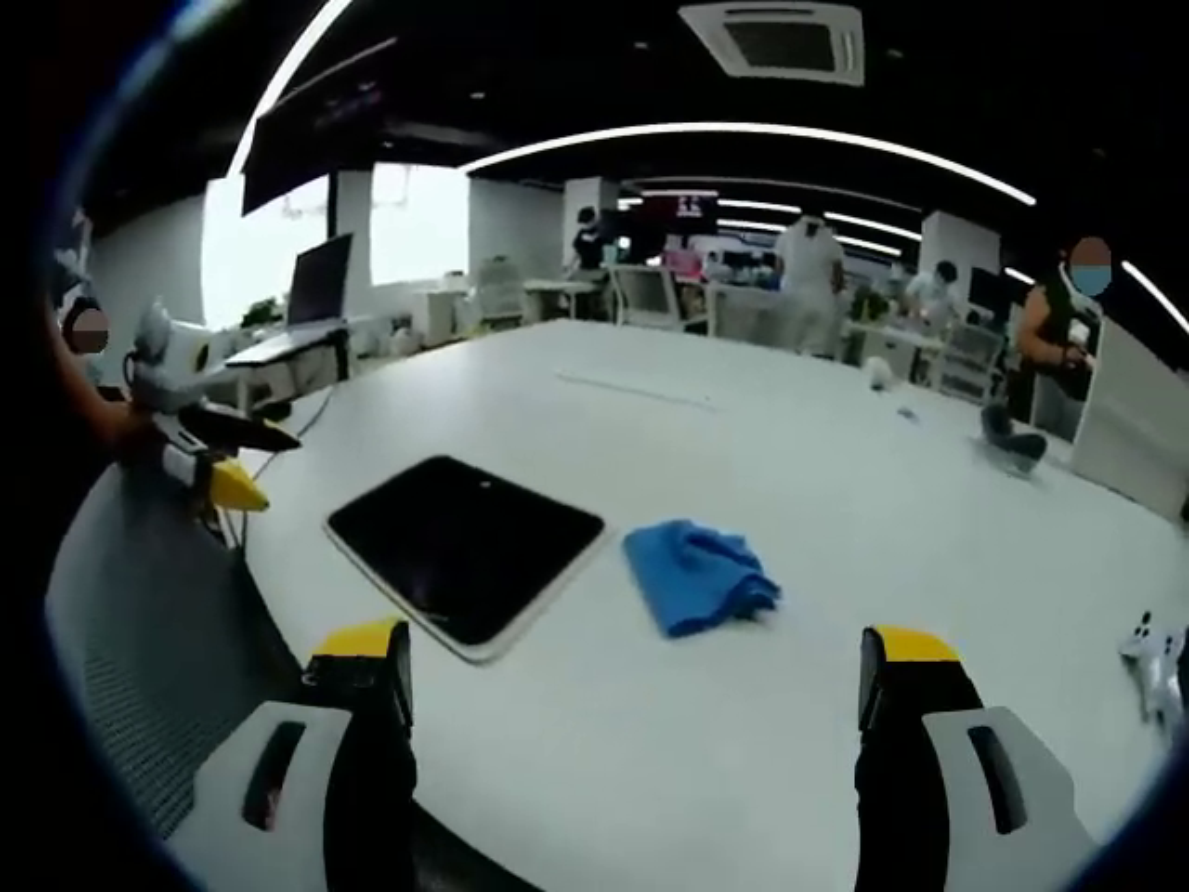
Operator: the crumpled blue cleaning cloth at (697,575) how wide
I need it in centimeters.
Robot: Around 8.4 cm
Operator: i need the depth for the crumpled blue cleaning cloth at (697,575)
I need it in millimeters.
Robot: Around 253 mm
